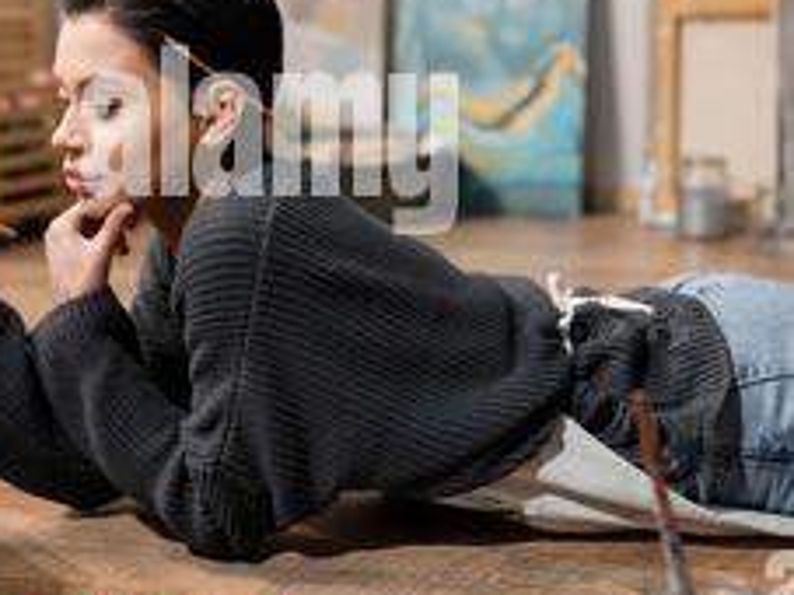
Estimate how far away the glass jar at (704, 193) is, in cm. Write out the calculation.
Opposite edges: (704, 156), (704, 240)
Actual size ≈ 15.8 cm
Size in pixels = 240 − 156 = 84 px
Focal length ≈ 1830 px
Depth = focal length × actual size / size in pixels = 1830 × 15.8 / 84 = 344.2 cm
